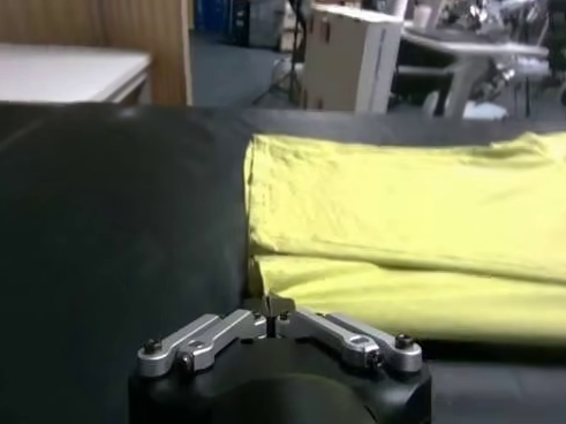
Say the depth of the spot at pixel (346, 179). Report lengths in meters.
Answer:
about 0.391 meters
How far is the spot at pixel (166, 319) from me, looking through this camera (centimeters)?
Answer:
about 23.3 centimeters
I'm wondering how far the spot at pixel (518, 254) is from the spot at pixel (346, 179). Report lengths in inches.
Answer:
about 6.3 inches
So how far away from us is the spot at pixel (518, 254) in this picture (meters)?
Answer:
about 0.309 meters
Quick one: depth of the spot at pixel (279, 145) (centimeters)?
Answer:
about 44.6 centimeters
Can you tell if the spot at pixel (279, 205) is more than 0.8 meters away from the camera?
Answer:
nope
